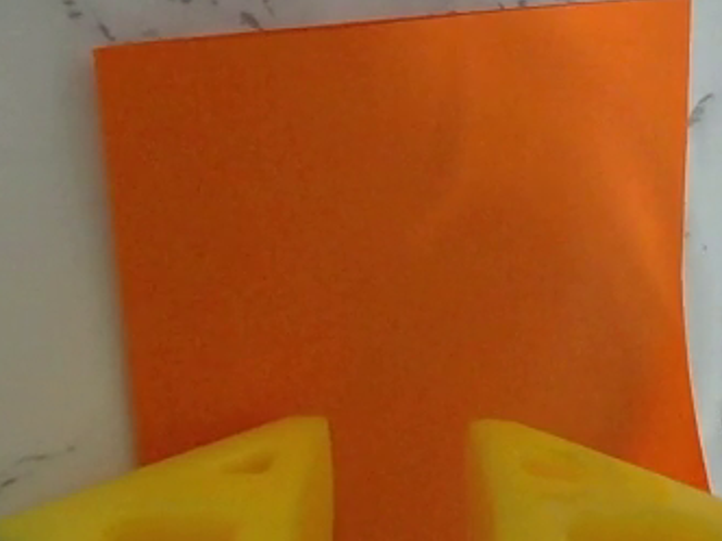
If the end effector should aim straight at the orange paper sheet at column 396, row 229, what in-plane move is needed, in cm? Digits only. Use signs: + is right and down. (-0.1, -2.2)
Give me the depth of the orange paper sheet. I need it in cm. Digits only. 9.6
